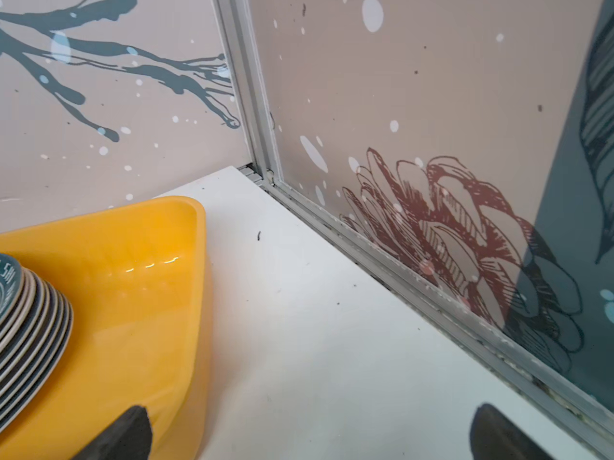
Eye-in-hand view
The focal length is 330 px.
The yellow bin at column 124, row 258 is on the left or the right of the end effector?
left
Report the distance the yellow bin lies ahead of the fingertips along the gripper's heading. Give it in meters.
0.235
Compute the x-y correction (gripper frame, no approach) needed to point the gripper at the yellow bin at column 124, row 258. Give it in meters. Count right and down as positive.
(-0.193, 0.087)
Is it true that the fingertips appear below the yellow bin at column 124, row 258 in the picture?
yes
